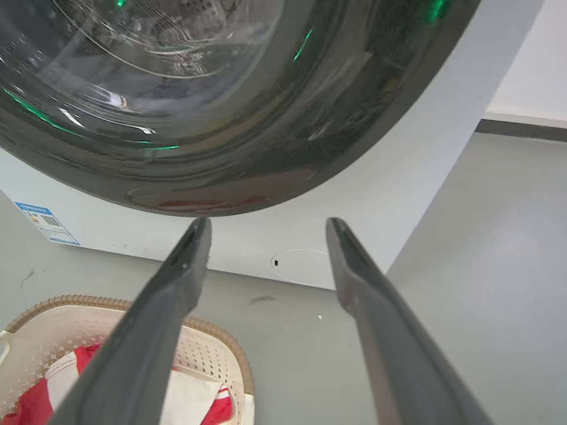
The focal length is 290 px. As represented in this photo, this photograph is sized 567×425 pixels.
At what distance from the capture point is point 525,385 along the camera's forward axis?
0.423 m

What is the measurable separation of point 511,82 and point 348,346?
70.8 cm

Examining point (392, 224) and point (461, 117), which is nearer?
point (461, 117)

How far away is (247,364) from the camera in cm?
29.1

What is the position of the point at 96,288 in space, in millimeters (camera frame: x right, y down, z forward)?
(-344, 141, 514)

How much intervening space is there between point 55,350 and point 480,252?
0.716 metres

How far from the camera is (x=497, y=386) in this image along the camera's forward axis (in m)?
0.423

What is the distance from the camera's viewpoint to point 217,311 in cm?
48.7

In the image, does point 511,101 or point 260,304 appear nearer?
point 260,304

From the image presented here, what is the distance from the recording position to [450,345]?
0.461 metres

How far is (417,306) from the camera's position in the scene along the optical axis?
504 mm

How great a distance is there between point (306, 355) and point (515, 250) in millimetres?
457

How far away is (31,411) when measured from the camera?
1.039ft

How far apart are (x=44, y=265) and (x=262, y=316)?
454 mm

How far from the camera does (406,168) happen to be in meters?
0.281

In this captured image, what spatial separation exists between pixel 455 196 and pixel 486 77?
534mm

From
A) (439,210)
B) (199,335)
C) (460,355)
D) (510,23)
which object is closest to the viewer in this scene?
(510,23)

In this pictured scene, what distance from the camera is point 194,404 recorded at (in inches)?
14.19

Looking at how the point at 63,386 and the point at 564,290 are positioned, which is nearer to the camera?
the point at 63,386

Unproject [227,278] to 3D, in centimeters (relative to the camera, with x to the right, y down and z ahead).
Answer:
(-10.4, 12.1, 53.5)

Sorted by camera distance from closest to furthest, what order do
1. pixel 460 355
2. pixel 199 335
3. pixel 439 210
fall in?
1. pixel 199 335
2. pixel 460 355
3. pixel 439 210

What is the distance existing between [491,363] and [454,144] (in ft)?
1.236

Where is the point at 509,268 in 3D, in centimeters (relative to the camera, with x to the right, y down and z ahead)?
(41.4, 10.2, 55.5)
